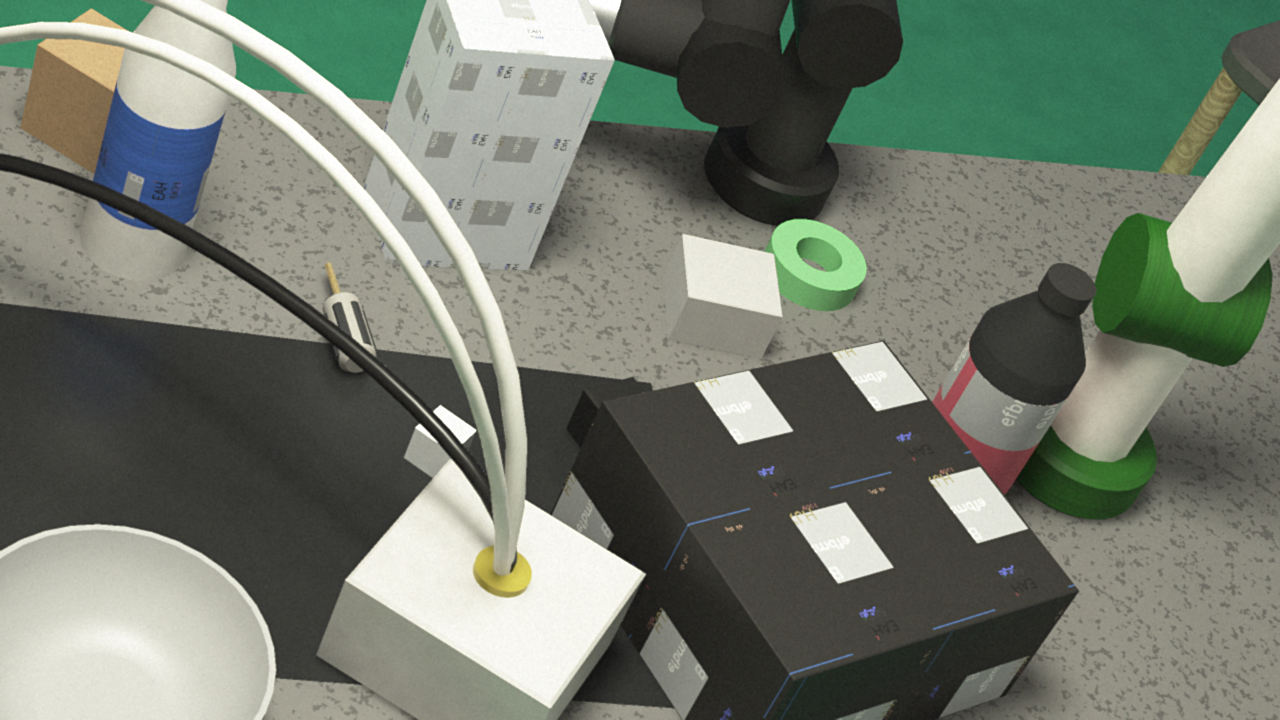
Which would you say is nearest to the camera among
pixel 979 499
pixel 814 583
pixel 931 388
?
pixel 814 583

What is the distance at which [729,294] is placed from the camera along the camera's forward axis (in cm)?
148.4

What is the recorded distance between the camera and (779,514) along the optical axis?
1278 millimetres

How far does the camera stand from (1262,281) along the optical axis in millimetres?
1409

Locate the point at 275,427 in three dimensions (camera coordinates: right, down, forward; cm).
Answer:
(-19.9, 3.7, 133.7)

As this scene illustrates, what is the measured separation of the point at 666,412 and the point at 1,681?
14.62 inches

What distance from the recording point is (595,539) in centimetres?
132.3

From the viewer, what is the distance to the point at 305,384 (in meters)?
1.37

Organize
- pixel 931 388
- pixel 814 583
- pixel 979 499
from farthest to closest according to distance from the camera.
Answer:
pixel 931 388
pixel 979 499
pixel 814 583

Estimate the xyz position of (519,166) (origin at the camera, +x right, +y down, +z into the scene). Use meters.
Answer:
(-0.070, -0.113, 1.429)

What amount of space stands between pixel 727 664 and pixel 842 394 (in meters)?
0.19

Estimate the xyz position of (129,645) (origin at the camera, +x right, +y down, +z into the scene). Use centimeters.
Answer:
(-25.0, 14.0, 119.6)

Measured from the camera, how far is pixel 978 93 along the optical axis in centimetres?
302.8

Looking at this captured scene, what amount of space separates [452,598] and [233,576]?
0.13 m

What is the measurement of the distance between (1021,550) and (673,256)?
1.049 ft

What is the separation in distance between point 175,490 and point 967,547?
1.381ft

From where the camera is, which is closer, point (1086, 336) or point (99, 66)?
point (99, 66)

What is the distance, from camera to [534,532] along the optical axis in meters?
1.25

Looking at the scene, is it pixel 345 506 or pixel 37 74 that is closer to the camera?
pixel 345 506

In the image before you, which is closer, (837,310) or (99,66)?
(99,66)

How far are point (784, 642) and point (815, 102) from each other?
0.46 meters

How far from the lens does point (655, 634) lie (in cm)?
129.2

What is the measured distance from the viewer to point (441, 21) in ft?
4.53
